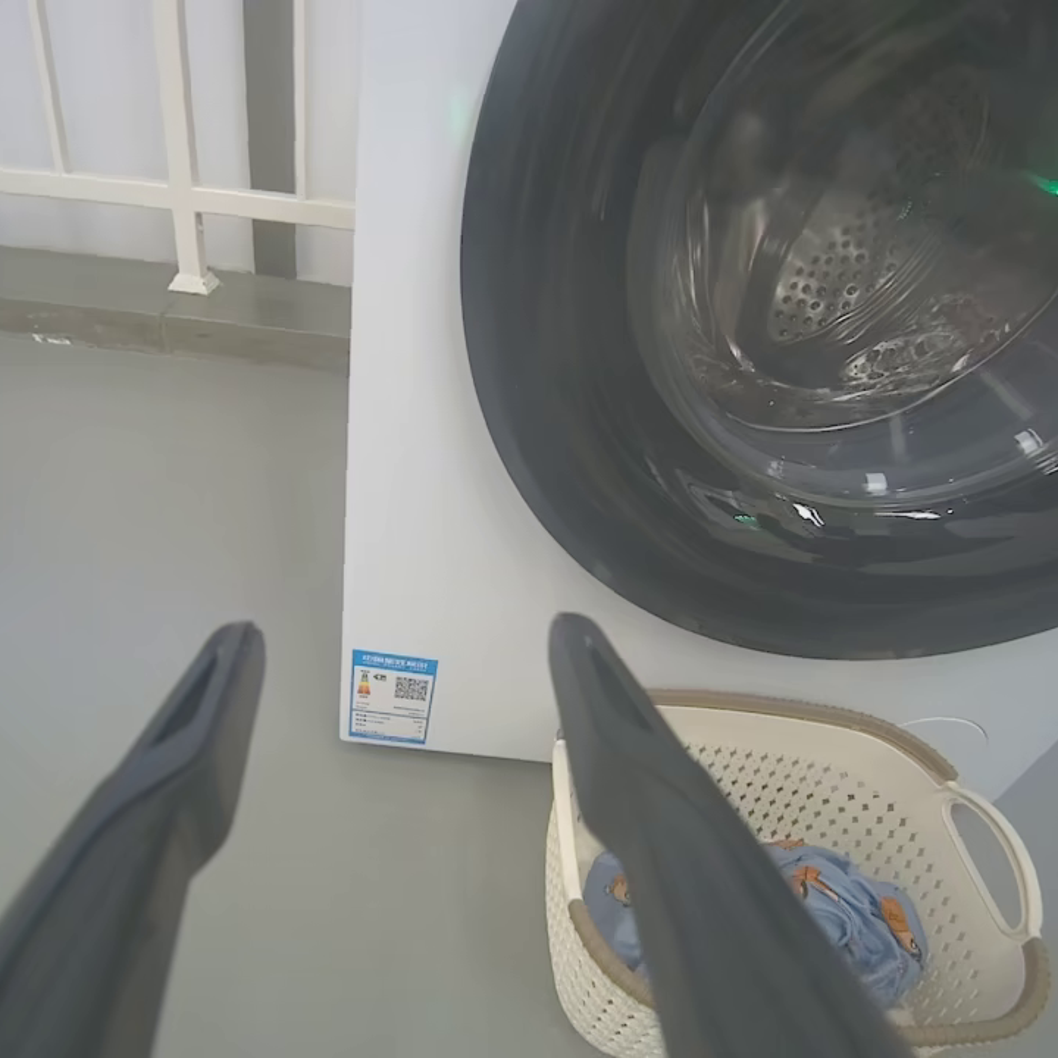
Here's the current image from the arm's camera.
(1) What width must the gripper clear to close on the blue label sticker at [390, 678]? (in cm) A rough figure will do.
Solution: 6 centimeters
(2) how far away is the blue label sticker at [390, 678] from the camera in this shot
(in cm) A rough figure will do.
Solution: 55 centimeters
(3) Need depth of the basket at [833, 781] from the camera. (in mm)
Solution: 547 millimeters
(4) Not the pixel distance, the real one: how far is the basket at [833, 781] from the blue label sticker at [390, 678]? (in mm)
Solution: 342 millimeters
